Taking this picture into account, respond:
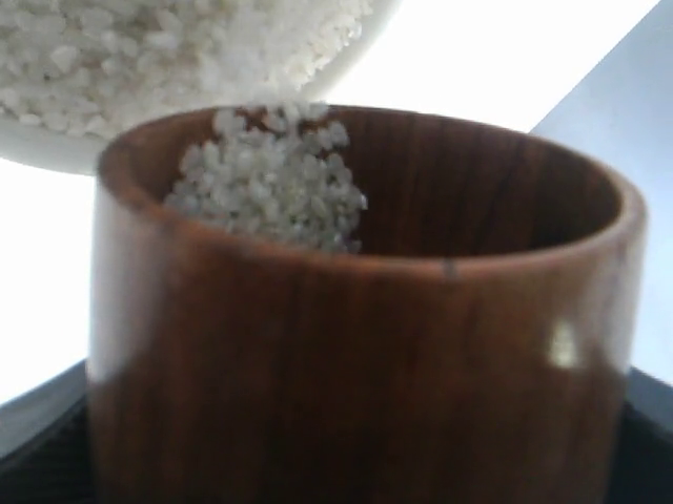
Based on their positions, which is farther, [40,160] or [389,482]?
[40,160]

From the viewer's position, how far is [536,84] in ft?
1.10

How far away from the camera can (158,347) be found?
0.06 meters

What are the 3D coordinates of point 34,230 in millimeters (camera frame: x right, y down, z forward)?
(-116, 0, 202)

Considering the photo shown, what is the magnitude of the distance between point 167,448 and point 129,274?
2.2cm

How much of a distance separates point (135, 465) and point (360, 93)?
206 mm

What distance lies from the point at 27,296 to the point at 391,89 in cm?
19.1

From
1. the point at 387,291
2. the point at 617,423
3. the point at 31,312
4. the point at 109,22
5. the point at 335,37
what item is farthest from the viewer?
the point at 31,312

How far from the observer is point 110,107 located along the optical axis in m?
0.13

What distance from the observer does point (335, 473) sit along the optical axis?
5.8 centimetres

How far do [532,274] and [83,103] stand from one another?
0.369 feet

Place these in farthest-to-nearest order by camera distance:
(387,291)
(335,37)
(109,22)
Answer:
(335,37) > (109,22) > (387,291)

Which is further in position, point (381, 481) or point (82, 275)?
point (82, 275)

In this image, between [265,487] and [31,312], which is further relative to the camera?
[31,312]

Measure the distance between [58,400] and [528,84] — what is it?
0.32 metres

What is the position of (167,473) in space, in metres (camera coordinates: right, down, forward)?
(-0.021, 0.030, 0.064)

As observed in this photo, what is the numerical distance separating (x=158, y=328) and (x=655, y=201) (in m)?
0.59

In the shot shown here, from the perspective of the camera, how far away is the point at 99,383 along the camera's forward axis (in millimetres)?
72

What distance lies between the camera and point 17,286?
0.716ft

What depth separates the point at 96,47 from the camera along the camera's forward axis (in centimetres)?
11.6

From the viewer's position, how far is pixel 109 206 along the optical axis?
0.207 feet

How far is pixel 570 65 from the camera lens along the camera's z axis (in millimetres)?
342

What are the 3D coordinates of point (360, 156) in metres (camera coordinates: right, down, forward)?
(0.005, -0.017, 0.116)
